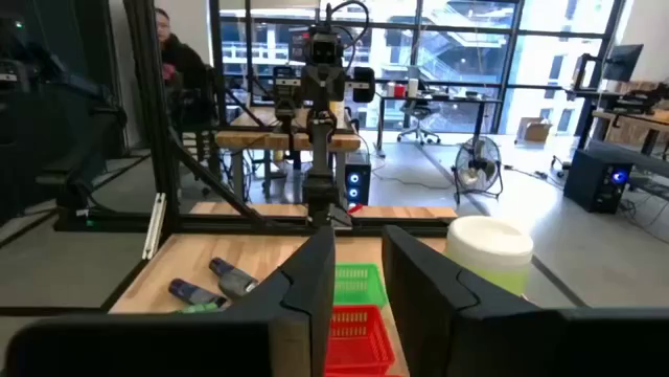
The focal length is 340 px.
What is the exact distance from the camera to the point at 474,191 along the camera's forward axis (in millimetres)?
3405

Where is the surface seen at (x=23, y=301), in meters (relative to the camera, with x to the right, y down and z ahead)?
(-1.615, 0.594, 1.768)

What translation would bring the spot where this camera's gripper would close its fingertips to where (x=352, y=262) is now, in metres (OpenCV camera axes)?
(0.034, 0.146, 0.641)

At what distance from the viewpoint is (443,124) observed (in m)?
4.768

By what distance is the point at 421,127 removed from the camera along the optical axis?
15.688 feet

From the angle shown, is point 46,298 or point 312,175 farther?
point 46,298

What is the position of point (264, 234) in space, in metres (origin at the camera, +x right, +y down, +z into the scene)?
(-0.167, 0.115, 0.846)

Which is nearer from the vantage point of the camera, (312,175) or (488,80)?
(312,175)

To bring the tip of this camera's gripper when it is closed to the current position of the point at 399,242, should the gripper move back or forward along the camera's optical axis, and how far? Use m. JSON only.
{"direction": "back", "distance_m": 0.018}

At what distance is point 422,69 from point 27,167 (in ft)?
13.676

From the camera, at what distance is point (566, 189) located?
3387mm

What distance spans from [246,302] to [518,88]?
5.283 meters

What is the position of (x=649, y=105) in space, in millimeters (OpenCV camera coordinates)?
(2990, -771, 3181)

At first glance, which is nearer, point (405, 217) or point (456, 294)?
point (456, 294)

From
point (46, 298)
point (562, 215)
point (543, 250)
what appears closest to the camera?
point (46, 298)

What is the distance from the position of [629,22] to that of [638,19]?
6.9cm

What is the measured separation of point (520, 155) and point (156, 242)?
15.577 feet

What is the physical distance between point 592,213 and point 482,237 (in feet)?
11.179

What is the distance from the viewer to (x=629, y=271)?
2219 millimetres

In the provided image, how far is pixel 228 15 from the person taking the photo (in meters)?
4.020

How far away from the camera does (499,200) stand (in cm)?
326.5

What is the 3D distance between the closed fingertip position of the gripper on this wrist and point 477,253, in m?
0.360

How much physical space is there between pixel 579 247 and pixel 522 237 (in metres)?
2.607

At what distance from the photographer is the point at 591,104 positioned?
357.9 cm

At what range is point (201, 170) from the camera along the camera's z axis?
783 millimetres

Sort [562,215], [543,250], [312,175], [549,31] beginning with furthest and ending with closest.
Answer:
1. [549,31]
2. [562,215]
3. [543,250]
4. [312,175]

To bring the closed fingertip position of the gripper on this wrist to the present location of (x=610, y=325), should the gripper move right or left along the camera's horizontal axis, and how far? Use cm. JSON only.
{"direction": "right", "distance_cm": 1.8}
